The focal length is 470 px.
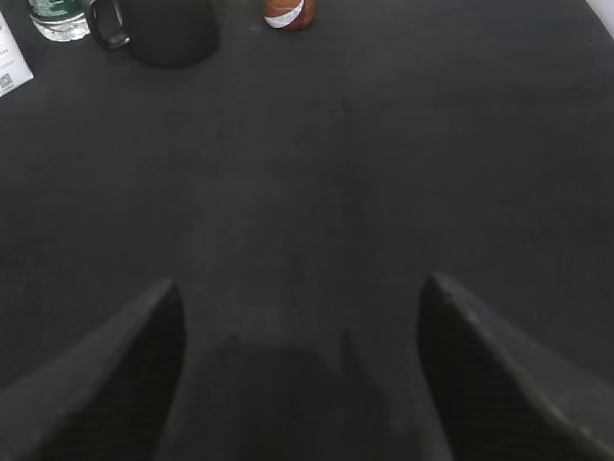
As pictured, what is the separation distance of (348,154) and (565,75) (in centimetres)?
20.2

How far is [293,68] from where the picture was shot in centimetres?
41.4

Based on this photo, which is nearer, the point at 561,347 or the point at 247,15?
the point at 561,347

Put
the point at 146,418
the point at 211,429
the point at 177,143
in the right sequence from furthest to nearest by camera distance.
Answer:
the point at 177,143 → the point at 211,429 → the point at 146,418

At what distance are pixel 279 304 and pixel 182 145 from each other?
157mm

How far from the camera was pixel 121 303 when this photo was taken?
27.7 centimetres

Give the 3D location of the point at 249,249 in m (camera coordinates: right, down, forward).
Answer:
(-0.037, 0.023, 0.297)

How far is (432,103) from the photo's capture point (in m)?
0.379

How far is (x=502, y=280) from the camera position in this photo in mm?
277

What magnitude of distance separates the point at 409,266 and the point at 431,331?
0.603ft

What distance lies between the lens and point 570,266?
0.923 feet

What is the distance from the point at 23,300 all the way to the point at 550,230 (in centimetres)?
32.3

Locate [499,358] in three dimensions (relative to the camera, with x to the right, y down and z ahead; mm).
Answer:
(31, 24, 78)

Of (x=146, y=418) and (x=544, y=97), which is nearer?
(x=146, y=418)

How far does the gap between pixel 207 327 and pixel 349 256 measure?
3.69 inches

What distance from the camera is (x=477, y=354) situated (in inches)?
3.32

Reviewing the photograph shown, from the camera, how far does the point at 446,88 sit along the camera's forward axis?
1.278 feet

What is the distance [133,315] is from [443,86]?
355 millimetres

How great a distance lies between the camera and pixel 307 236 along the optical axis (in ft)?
0.989

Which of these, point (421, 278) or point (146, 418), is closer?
point (146, 418)

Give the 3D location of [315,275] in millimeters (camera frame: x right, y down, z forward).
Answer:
(4, 37, 284)

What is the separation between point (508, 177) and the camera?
32.7cm

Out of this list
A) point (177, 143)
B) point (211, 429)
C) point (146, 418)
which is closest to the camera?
point (146, 418)
